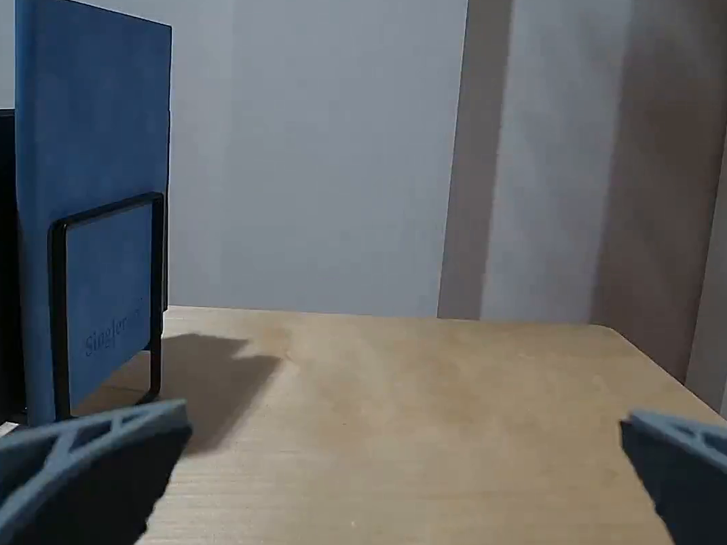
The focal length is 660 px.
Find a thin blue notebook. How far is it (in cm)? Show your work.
Pixel: (92, 68)
Opposite edges: (91, 392), (93, 7)
Apparent size = √((93 - 91)² + (392 - 7)²) = 385 px
Actual size ≈ 20.9 cm
Distance = focal length · actual size / apparent size = 660 · 20.9 / 385 = 35.8 cm
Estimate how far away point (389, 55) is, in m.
1.41
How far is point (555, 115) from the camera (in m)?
1.68
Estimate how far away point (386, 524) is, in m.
0.33
